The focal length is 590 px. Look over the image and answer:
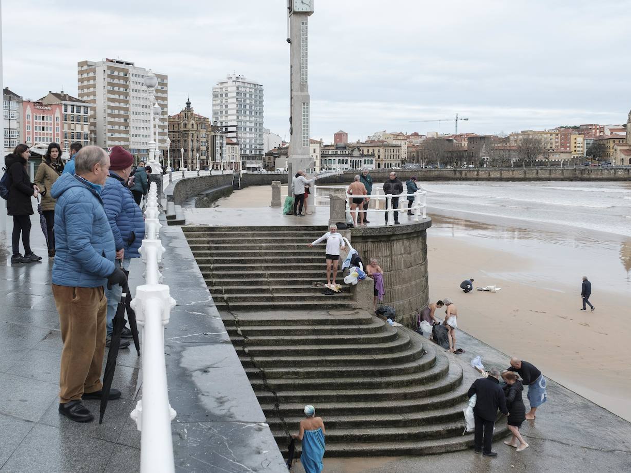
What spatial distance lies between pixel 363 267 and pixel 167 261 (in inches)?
183

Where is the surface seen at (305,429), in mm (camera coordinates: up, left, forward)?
(-2158, 109, 6527)

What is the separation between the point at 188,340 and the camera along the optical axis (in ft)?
17.0

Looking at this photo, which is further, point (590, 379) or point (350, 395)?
point (590, 379)

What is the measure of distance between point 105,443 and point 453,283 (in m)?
19.3

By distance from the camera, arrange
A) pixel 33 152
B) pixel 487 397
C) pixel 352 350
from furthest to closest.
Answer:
pixel 33 152, pixel 352 350, pixel 487 397

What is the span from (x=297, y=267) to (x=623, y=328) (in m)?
10.1

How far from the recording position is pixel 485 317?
16888 mm

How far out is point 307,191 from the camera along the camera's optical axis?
56.0 feet

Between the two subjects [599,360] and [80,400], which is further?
[599,360]

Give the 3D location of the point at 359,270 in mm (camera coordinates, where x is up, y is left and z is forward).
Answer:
(-614, -797, 10614)

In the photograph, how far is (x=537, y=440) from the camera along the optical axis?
342 inches

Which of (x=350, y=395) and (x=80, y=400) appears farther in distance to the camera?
(x=350, y=395)

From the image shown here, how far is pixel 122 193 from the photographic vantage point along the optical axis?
492cm

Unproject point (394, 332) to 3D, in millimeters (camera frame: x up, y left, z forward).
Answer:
(-1609, -1312, 9781)

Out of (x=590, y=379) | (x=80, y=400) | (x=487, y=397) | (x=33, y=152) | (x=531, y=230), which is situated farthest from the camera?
(x=531, y=230)

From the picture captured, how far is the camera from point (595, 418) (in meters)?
9.80

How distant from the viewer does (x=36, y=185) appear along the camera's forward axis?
8.34 m

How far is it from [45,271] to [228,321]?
289cm

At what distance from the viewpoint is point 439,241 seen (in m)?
31.5

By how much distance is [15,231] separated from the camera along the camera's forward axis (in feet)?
28.4

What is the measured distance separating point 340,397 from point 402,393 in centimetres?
93

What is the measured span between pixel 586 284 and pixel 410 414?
11.6 meters
